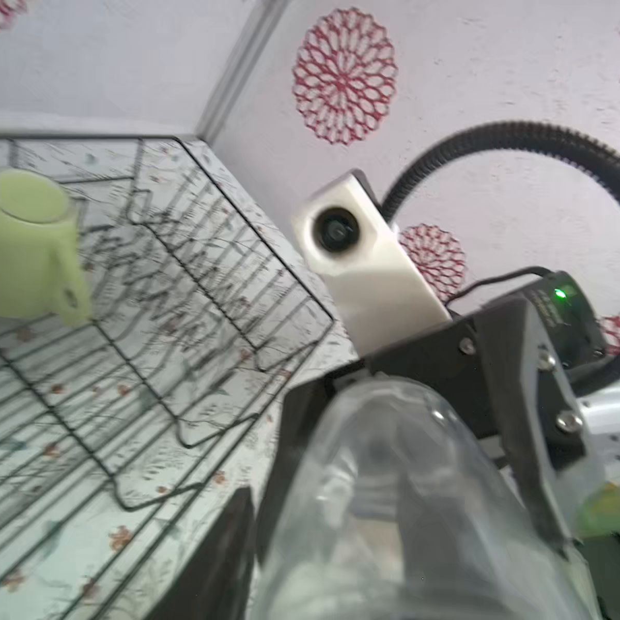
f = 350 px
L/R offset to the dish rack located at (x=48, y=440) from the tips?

Left 24.2 cm.

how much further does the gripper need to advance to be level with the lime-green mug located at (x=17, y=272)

~19.4 cm.

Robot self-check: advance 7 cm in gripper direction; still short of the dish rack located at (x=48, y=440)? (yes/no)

Yes.

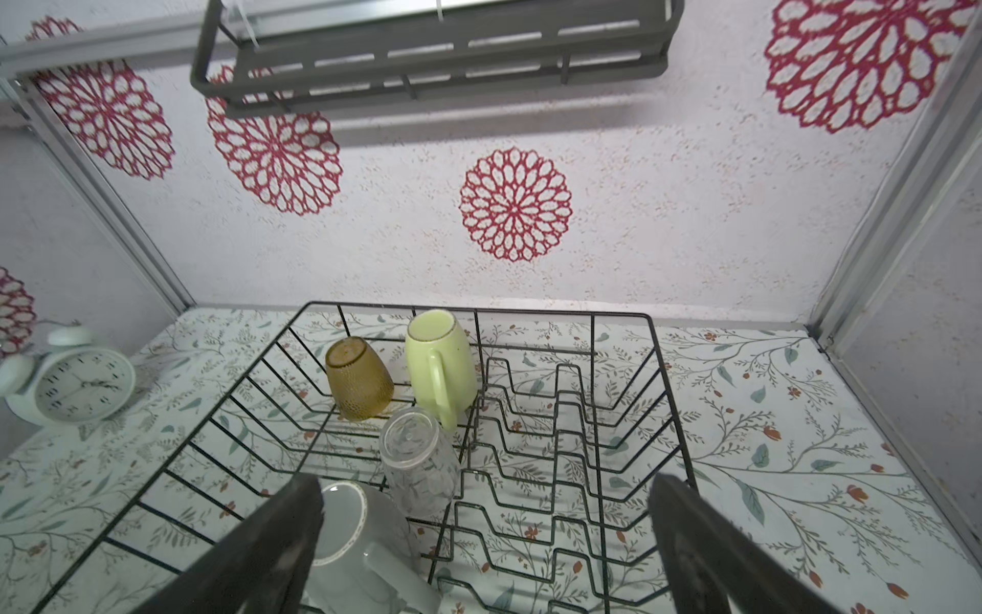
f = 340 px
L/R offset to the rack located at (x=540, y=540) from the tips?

Right 5.1 cm.

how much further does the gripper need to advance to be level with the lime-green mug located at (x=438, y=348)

~25.1 cm.

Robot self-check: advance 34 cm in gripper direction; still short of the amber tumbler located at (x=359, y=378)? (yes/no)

No.

